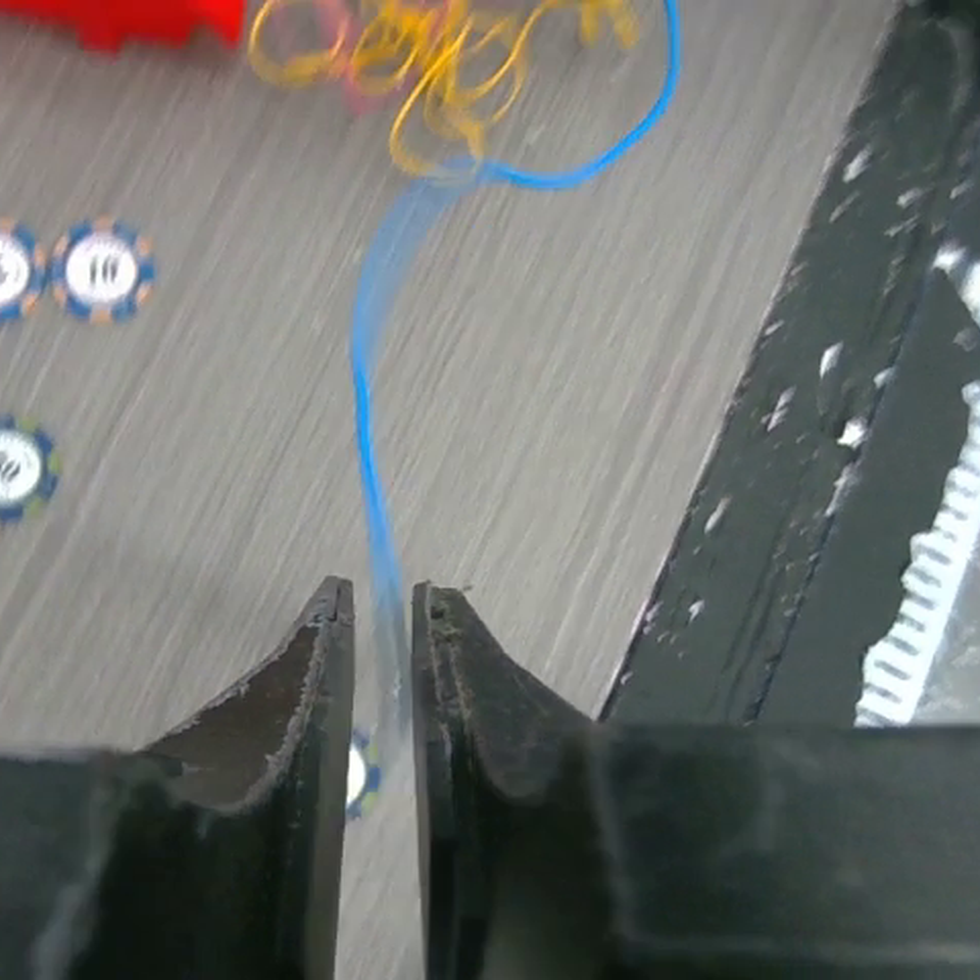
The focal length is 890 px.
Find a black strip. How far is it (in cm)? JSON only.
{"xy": [762, 613], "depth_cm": 37.4}
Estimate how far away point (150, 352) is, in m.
0.352
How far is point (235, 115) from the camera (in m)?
0.365
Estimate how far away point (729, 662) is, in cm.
37.0
